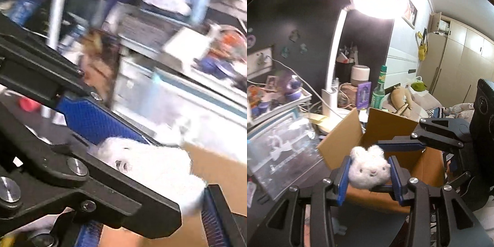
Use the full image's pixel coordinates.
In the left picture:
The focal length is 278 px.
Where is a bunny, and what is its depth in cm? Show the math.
Location: (155, 164)
Endpoints: (114, 137), (202, 194)
Size in the image = sqrt((202 - 114)^2 + (194 - 137)^2) = 105 px
Real size: about 4.6 cm
Depth = focal length * real size / size in the image = 278 * 4.6 / 105 = 12.2 cm
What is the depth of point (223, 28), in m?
0.430
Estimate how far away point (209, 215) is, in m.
0.105
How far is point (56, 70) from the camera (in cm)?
13.0
